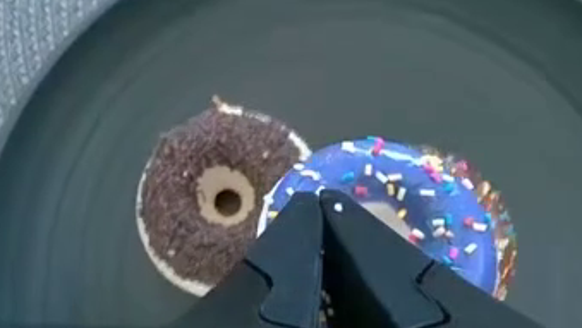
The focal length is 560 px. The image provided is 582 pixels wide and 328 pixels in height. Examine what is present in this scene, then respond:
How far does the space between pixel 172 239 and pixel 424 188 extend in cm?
6.3

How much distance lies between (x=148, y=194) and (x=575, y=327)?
12.0 cm

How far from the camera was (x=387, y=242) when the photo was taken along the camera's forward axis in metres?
0.08

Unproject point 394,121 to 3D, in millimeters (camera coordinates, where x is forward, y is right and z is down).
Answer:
(174, 31, -13)

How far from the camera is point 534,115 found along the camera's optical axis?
6.93 inches

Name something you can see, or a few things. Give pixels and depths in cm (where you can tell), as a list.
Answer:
- orange donut (509, 258)
- blue-iced sprinkled donut (416, 210): 11.5 cm
- black plate (38, 151): 14.4 cm
- small brown donut (213, 201): 14.2 cm

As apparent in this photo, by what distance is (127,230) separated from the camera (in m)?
0.15

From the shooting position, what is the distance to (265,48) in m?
0.17

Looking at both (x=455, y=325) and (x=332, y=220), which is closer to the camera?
(x=455, y=325)

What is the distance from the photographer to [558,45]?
172mm

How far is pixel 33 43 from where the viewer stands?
17.6cm

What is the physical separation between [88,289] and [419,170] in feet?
0.30

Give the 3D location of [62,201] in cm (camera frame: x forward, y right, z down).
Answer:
(14.9, -6.3, 1.0)

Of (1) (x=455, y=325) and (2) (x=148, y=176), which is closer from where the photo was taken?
(1) (x=455, y=325)

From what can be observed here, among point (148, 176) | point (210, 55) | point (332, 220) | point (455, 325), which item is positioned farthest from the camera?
point (210, 55)

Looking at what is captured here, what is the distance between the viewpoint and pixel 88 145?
0.506 ft

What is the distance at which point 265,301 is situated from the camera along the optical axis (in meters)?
0.07

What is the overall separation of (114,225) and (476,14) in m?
0.13
